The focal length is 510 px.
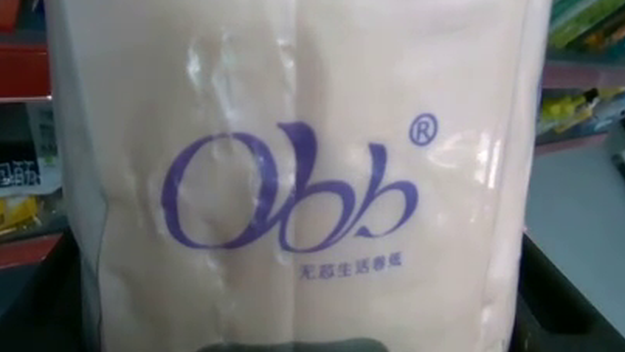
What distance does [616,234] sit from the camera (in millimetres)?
2771

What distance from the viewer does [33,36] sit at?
11.32 inches

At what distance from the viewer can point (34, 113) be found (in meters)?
0.587

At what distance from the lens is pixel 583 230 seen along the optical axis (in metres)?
2.557

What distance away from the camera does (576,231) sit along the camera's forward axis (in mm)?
2504

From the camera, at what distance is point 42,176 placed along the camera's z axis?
564mm

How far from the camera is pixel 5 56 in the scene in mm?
278

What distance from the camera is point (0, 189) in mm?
542
